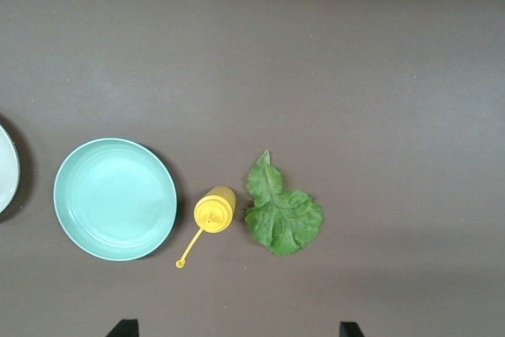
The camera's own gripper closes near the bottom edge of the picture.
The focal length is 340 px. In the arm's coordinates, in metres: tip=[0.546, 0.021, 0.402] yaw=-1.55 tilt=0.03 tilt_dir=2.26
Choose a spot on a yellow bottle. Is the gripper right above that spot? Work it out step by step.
Yellow bottle: pixel (214, 210)
Spot straight below the gripper: (261, 210)
Offset right in the picture ~ -0.054 m
Offset up in the picture ~ 0.021 m
Picture right, in the arm's axes = (cos(yaw), sin(yaw)) = (cos(-1.55), sin(-1.55)) = (0.021, -1.000)
Picture up, in the arm's axes = (-sin(yaw), cos(yaw)) = (1.000, 0.021)
Move = offset right * picture right + offset up * picture up = -0.054 * (0.021, -1.000) + 0.021 * (1.000, 0.021) = (0.020, 0.054) m
New position = tip + move = (0.546, 0.021) + (0.020, 0.054) = (0.566, 0.075) m
Length of the move = sqrt(0.020**2 + 0.054**2) = 0.058 m
Lined up (within 0.02 m)? 0.058 >= 0.02, so no
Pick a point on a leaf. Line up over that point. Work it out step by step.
Leaf: pixel (285, 219)
Spot straight below the gripper: (261, 210)
Offset right in the picture ~ 0.038 m
Offset up in the picture ~ -0.016 m
Picture right, in the arm's axes = (cos(yaw), sin(yaw)) = (cos(-1.55), sin(-1.55)) = (0.021, -1.000)
Picture up, in the arm's axes = (-sin(yaw), cos(yaw)) = (1.000, 0.021)
Move = offset right * picture right + offset up * picture up = 0.038 * (0.021, -1.000) + (-0.016) * (1.000, 0.021) = (-0.015, -0.038) m
New position = tip + move = (0.546, 0.021) + (-0.015, -0.038) = (0.531, -0.017) m
Length of the move = sqrt((-0.015)**2 + (-0.038)**2) = 0.041 m
Lined up before moving (within 0.02 m)? 0.041 >= 0.02, so no
